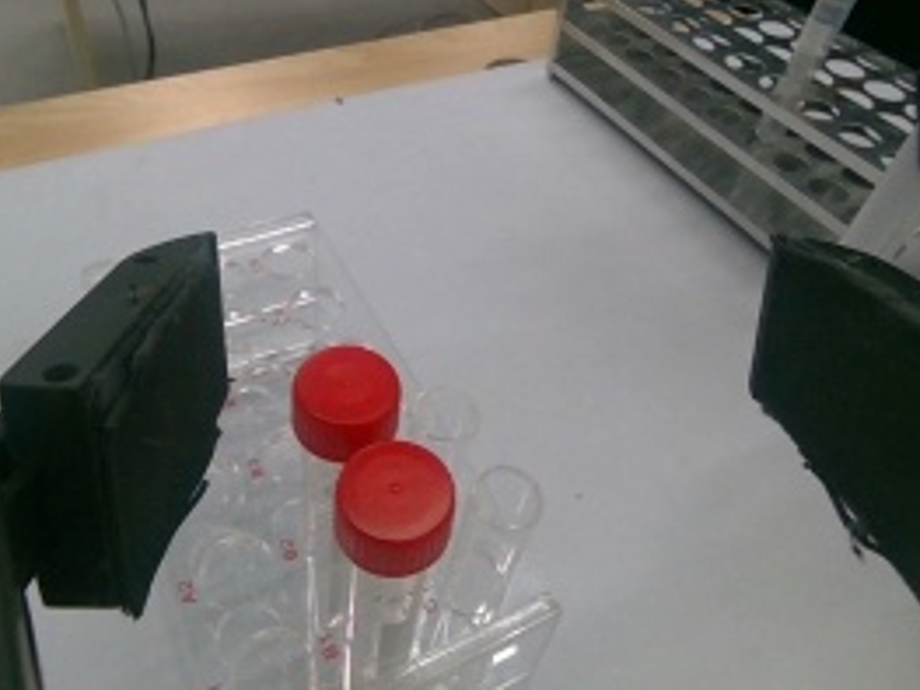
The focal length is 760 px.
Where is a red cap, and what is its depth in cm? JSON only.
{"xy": [393, 488], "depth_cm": 12.8}
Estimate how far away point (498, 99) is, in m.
0.477
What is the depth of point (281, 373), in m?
0.219
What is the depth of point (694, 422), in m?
0.301
